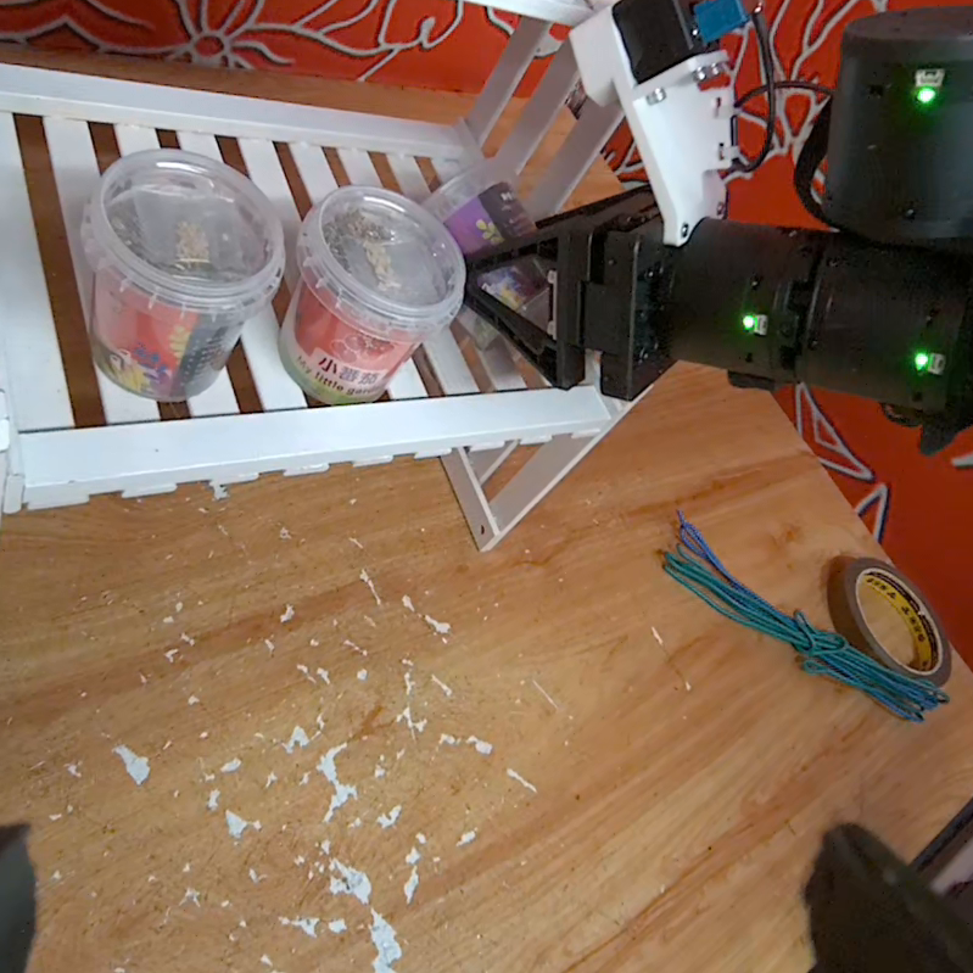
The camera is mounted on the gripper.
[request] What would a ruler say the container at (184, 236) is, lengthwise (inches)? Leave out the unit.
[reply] 3.4
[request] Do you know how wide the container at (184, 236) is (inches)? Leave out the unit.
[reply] 2.4
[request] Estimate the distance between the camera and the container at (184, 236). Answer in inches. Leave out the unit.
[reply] 11.5
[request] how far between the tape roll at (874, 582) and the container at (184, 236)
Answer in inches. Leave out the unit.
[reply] 24.0
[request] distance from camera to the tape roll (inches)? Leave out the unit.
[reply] 25.8
